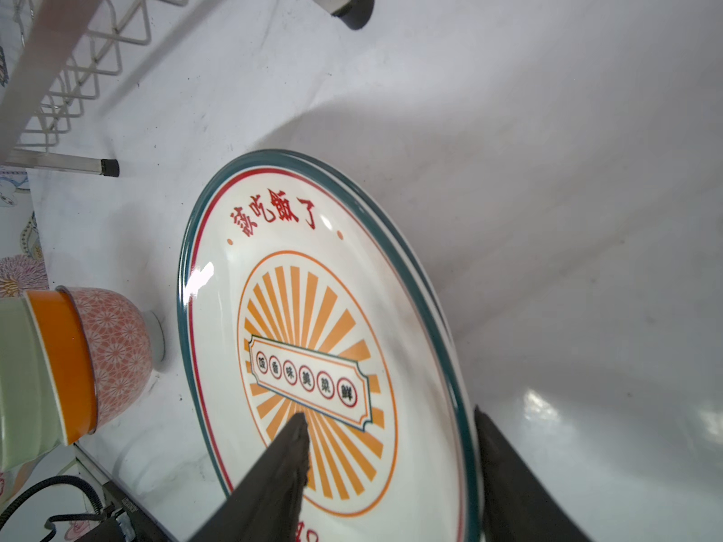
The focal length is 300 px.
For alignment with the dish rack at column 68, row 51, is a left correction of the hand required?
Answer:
Yes.
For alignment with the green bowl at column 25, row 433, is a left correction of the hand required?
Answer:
Yes.
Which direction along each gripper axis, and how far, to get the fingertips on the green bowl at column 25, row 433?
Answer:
Left by 0.232m / down by 0.098m / forward by 0.068m.
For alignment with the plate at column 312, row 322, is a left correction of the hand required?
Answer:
Yes.
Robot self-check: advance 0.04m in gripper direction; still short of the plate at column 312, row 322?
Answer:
Yes.
